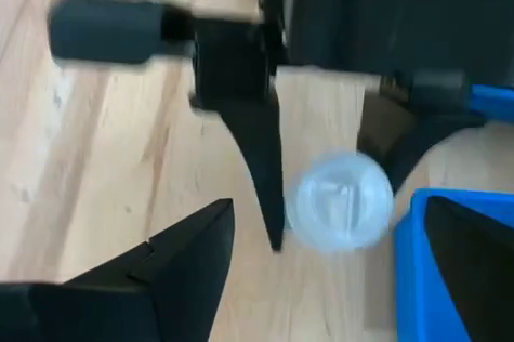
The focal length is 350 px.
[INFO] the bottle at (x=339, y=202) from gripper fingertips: 0.4 cm
